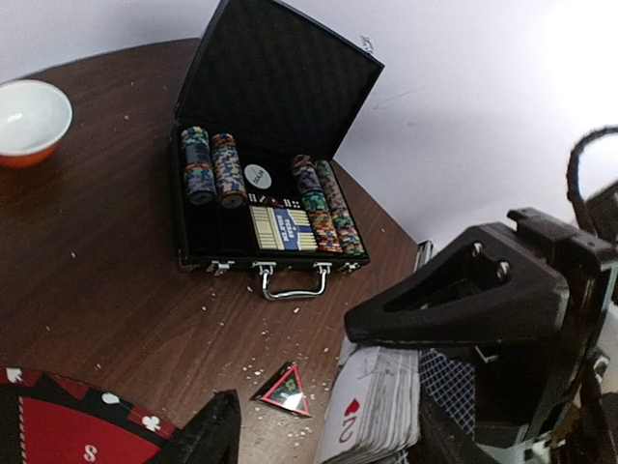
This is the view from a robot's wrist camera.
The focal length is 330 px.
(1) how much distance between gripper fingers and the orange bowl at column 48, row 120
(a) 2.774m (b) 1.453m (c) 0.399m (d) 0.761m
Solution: c
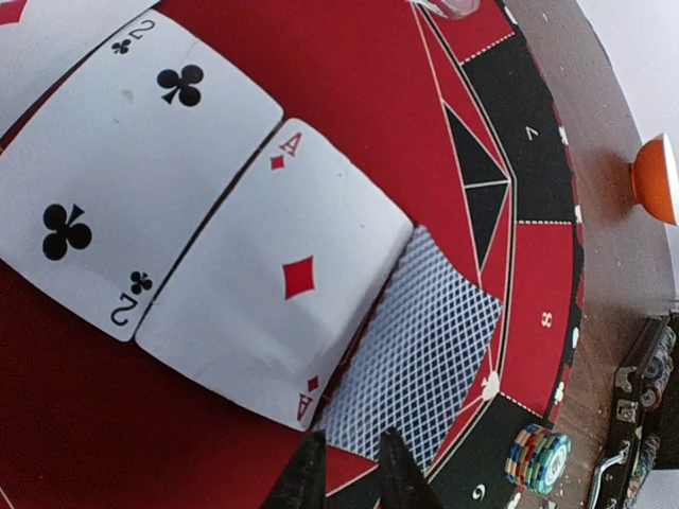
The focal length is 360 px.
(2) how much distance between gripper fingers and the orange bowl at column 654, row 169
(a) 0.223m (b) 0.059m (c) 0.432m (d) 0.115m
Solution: c
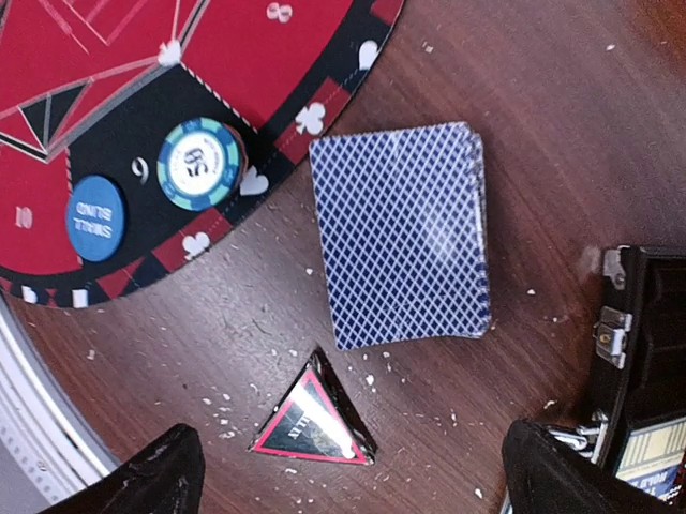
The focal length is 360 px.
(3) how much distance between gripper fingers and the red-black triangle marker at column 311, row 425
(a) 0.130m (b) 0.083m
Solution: b
